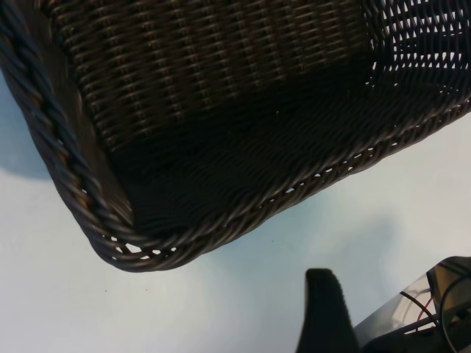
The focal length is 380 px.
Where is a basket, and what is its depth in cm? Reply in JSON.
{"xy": [185, 120], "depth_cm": 20.8}
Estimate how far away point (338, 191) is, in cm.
28.0
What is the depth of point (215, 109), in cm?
21.6
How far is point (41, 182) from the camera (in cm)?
18.4
